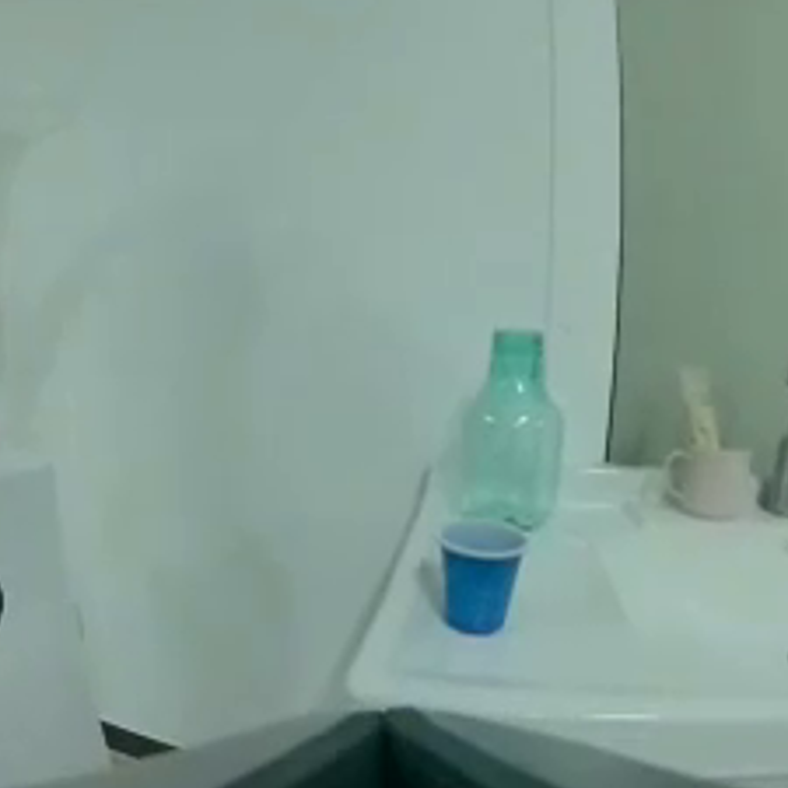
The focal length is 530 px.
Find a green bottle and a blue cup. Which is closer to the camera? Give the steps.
Green bottle: pixel (516, 429), depth ≈ 62.1 cm
Blue cup: pixel (478, 551), depth ≈ 42.0 cm
Comparison: 42.0 < 62.1
Closer to the camera: blue cup
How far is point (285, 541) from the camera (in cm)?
90.6
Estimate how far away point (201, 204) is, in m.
0.824
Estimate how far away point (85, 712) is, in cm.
75.2
